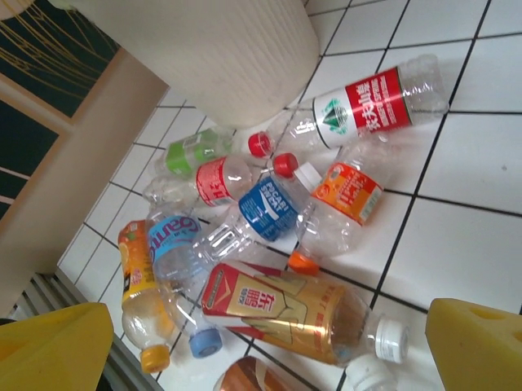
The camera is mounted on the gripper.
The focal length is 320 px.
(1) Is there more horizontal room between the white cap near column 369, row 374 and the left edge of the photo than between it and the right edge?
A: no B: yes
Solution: B
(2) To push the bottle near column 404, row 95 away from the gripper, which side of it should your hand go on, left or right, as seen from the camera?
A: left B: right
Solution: A
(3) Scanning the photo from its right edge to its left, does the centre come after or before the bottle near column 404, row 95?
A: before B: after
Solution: B
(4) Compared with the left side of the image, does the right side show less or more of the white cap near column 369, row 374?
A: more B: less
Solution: A
